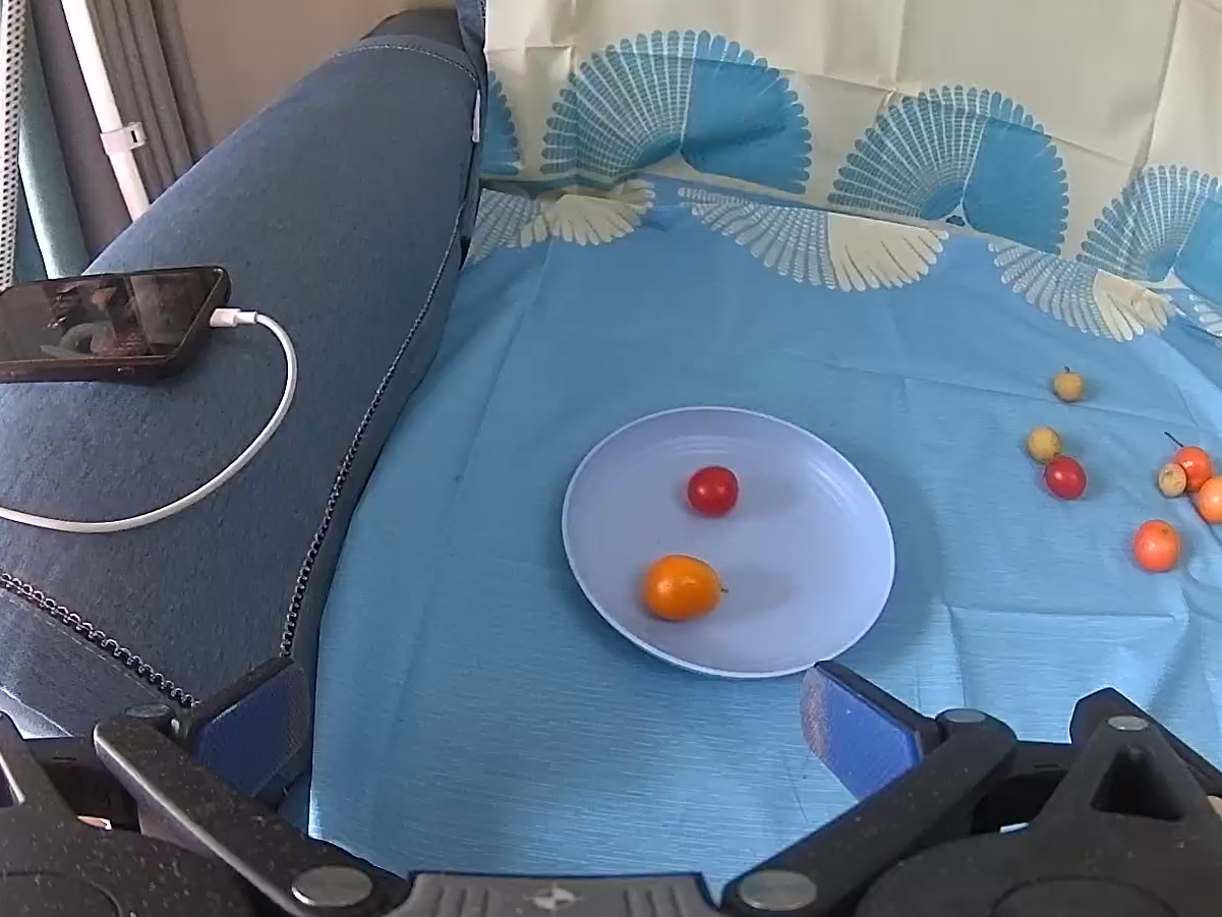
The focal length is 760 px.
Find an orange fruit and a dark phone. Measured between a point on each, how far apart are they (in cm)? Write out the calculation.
Orange fruit: pixel (684, 585), depth ≈ 39.1 cm
Dark phone: pixel (94, 324), depth ≈ 32.0 cm
Difference across the image ≈ 32.5 cm
Depth difference = 39.1 - 32.0 = 7.1 cm
Distance = √(difference across the image² + depth difference²) = √(32.5² + 7.1²) = 33.3 cm
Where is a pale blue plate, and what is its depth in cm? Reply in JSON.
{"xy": [826, 517], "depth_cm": 45.1}
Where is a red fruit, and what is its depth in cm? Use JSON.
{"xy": [711, 489], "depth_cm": 44.8}
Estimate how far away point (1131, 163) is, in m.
0.579
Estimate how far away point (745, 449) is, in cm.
48.7
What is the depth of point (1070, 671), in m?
0.376
